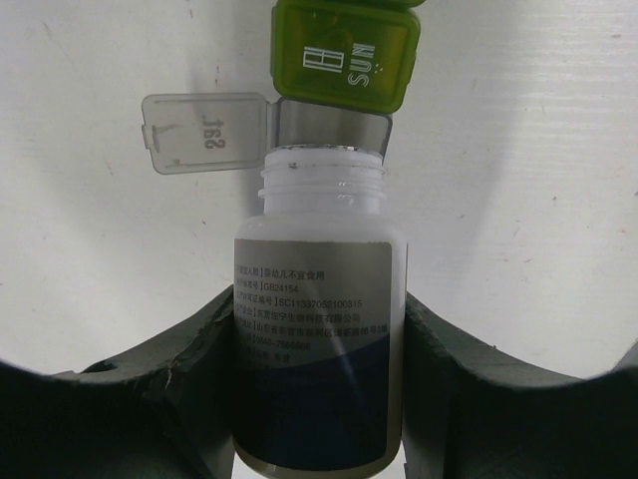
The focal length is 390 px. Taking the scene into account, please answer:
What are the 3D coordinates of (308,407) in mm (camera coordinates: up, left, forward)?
(-40, 3, 95)

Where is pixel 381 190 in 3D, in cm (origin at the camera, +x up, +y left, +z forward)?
(1.5, -1.7, 11.0)

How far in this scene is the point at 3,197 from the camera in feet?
0.696

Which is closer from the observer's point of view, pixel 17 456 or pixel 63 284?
pixel 17 456

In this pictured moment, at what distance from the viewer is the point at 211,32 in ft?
0.443

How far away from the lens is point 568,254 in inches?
6.92

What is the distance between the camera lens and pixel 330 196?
0.100 m

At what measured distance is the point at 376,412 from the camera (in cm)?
9.9

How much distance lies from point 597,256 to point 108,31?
22.1 cm

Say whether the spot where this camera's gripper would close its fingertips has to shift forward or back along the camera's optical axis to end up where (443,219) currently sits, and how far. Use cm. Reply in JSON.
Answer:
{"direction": "forward", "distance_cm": 2.4}

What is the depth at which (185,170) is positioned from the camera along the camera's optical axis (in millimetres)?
134

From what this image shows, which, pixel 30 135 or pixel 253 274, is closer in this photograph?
pixel 253 274

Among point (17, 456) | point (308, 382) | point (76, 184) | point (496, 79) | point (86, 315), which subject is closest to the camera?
point (17, 456)

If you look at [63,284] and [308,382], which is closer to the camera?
[308,382]

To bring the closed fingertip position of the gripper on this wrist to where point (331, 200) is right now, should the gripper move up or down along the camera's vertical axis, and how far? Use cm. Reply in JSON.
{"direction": "up", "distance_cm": 2.9}

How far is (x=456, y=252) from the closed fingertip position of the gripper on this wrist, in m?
0.076

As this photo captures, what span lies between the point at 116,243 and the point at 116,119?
84mm

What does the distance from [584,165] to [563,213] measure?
0.91 inches

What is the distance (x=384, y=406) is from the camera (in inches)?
3.98

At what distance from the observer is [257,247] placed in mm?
100

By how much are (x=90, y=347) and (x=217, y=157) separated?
10.72 inches

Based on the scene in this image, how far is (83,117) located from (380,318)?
15.5 cm

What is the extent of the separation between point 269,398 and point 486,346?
5.3 cm

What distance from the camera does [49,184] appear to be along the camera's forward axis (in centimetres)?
19.9

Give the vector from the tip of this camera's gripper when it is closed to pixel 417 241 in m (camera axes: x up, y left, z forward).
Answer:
(0.019, -0.046, 0.036)

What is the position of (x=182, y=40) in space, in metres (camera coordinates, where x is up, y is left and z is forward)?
(0.073, 0.049, 0.139)

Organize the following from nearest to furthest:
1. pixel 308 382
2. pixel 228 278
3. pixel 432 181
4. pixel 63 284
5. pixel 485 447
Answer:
pixel 485 447
pixel 308 382
pixel 432 181
pixel 228 278
pixel 63 284
